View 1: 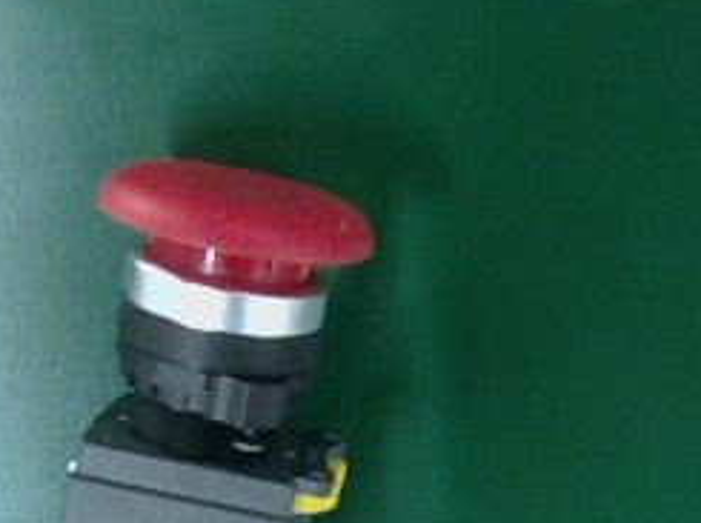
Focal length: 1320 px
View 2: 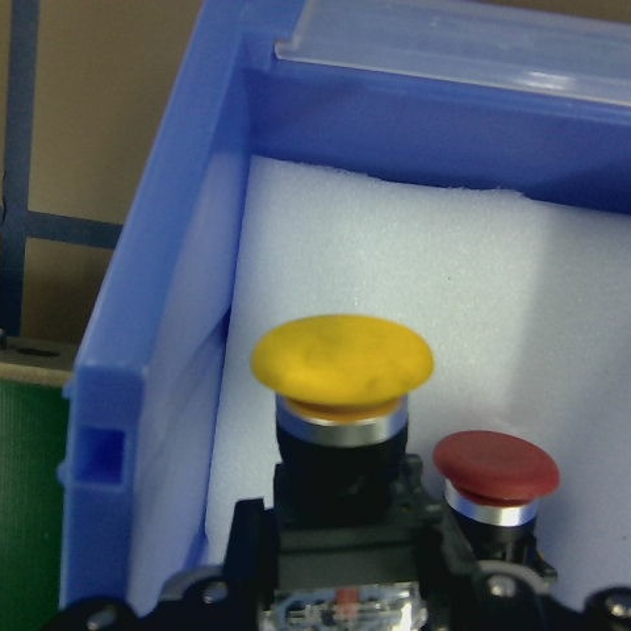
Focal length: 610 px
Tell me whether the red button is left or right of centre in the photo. Right
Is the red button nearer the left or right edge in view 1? Left
